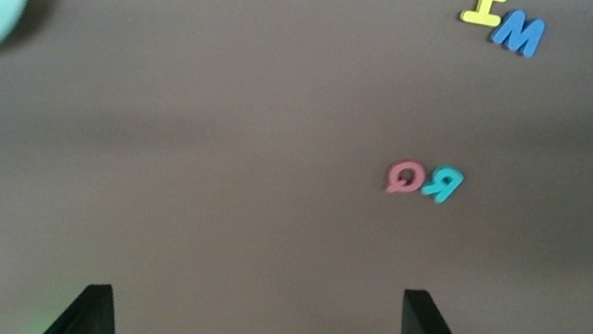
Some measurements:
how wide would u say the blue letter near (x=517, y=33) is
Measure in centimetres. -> roughly 3.5 cm
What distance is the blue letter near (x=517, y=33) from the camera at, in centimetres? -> roughly 41.0 cm
